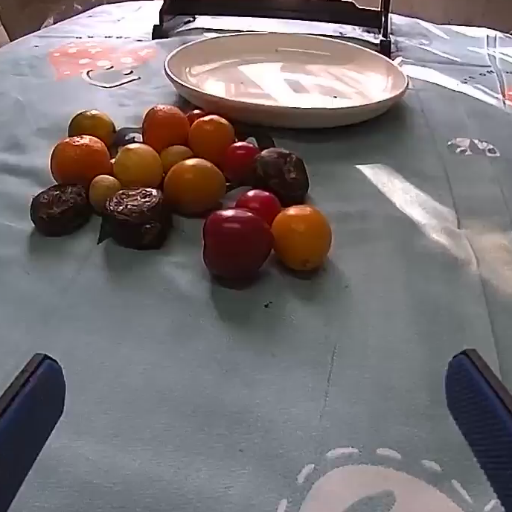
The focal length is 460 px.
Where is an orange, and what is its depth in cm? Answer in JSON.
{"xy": [79, 157], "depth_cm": 30.6}
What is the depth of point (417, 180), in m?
0.334
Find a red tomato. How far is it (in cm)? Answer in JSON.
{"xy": [236, 238], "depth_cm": 24.4}
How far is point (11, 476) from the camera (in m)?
0.074
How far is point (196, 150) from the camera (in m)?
0.344
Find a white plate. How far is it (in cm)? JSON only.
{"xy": [282, 80], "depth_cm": 49.1}
